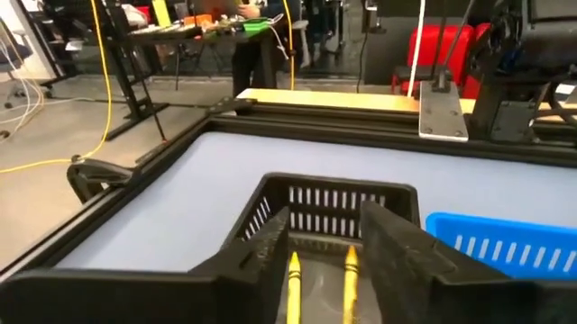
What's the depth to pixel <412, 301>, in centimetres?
About 6.5 centimetres
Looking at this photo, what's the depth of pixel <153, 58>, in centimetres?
About 340.3 centimetres
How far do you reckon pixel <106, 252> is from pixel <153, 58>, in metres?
About 3.722 metres
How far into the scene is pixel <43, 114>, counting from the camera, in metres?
About 2.851 metres
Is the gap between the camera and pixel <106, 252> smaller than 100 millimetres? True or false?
False
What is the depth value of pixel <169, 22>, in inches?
About 74.7 inches
